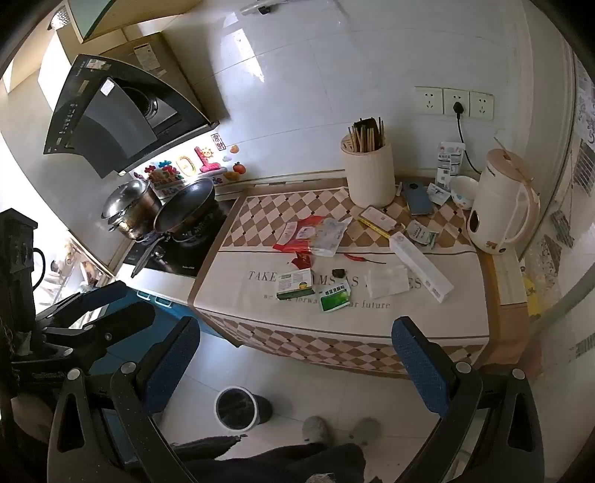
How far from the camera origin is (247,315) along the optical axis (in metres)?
0.585

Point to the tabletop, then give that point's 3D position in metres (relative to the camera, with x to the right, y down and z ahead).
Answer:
[372,319], at (0.167, 0.152, 0.475)

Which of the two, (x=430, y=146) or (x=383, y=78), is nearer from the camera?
(x=383, y=78)

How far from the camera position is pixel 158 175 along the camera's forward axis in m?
1.049

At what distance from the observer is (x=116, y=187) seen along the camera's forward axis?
0.983 m

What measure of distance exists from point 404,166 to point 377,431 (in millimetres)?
1156

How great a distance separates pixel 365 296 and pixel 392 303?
2.66 inches

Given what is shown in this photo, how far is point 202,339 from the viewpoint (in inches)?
56.47

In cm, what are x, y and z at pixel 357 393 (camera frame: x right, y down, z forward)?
(30.4, 71.6, 96.3)

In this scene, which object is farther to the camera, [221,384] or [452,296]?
[221,384]

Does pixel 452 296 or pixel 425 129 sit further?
pixel 425 129

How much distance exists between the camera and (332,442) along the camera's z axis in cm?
82.7

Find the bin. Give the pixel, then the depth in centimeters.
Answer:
(237, 408), 97.2 centimeters

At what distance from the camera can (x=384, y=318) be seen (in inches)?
18.34

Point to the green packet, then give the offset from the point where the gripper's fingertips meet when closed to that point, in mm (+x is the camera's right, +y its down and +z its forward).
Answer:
(335, 295), offset (93, 71, 413)

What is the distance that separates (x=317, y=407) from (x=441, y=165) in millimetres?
1185

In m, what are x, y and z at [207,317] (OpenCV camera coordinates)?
(-0.289, 0.218, 0.694)

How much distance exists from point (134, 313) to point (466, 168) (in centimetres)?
84.8

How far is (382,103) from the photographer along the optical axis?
1.756 ft

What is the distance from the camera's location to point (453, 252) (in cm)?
49.0
